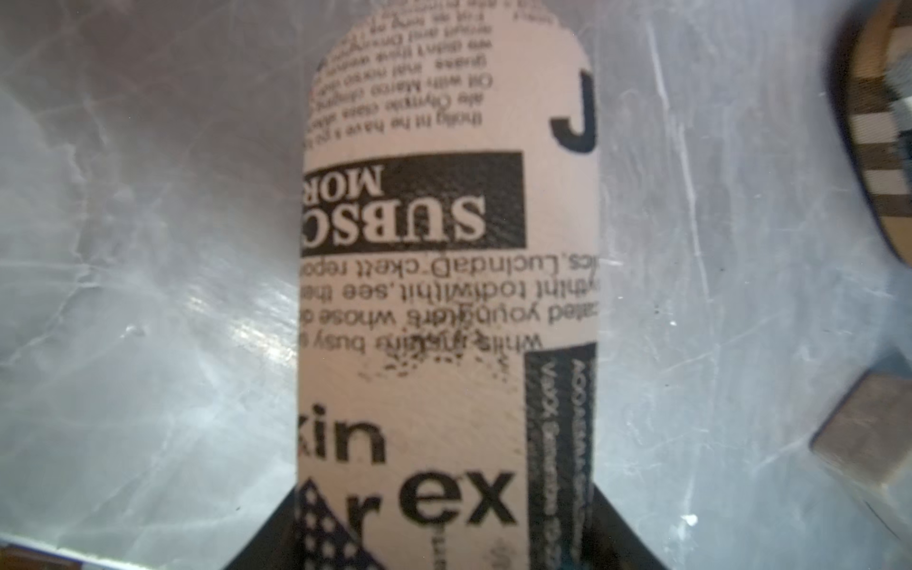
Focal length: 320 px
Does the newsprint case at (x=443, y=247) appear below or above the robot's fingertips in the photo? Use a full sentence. In the photo, the newsprint case at (x=443, y=247) is above the robot's fingertips.
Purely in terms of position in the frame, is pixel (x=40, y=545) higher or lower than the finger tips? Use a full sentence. In the frame, pixel (x=40, y=545) appears lower than the finger tips.
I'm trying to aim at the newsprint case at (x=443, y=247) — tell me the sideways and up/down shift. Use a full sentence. To center the newsprint case at (x=443, y=247) on the tool axis, the gripper moves 0.1cm to the left and 6.7cm up.
